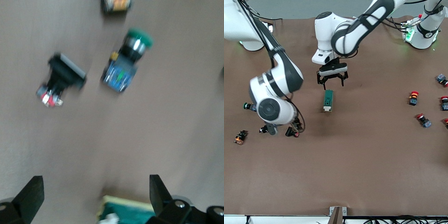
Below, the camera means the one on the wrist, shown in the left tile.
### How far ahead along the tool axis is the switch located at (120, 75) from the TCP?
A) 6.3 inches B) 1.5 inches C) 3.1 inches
C

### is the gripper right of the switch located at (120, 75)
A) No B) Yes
A

